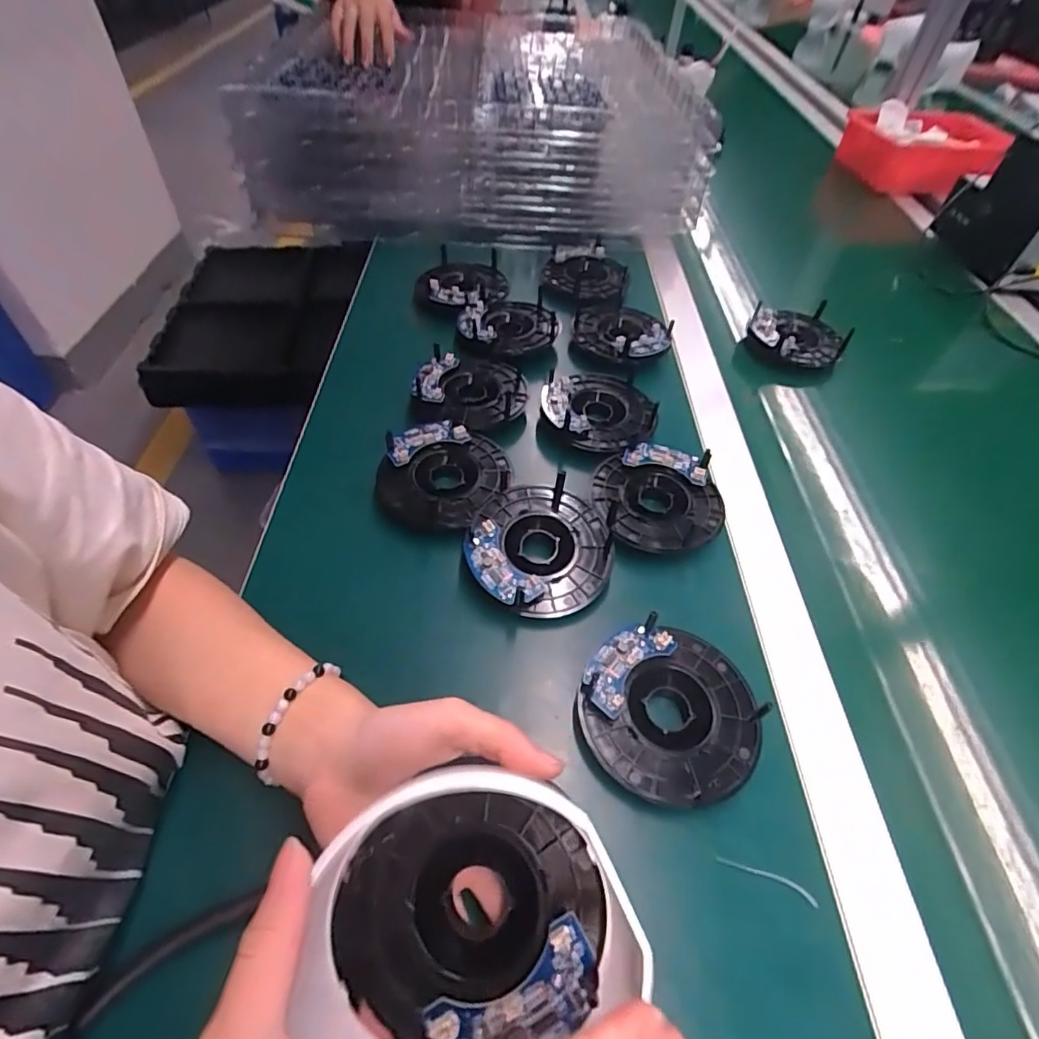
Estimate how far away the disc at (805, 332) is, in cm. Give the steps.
Edge pixels: (743, 337), (852, 337)
Real span ≈ 11.8 cm
Span in pixels = 852 - 743 = 109 px
Focal length ≈ 550 px
Depth = focal length × real span / span in pixels = 550 × 11.8 / 109 = 59.5 cm
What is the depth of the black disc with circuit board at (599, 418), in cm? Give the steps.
Edge pixels: (539, 411), (658, 411)
Real span ≈ 10.3 cm
Span in pixels = 658 - 539 = 119 px
Depth = focal length × real span / span in pixels = 550 × 10.3 / 119 = 47.6 cm
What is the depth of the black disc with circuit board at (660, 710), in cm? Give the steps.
Edge pixels: (593, 656), (745, 783)
Real span ≈ 11.4 cm
Span in pixels = √((745 - 593)² + (783 - 656)²) = 198 px
Depth = focal length × real span / span in pixels = 550 × 11.4 / 198 = 31.7 cm
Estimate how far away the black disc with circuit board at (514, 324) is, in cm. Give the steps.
Edge pixels: (456, 319), (558, 334)
Real span ≈ 10.3 cm
Span in pixels = √((558 - 456)² + (334 - 319)²) = 103 px
Depth = focal length × real span / span in pixels = 550 × 10.3 / 103 = 55.0 cm
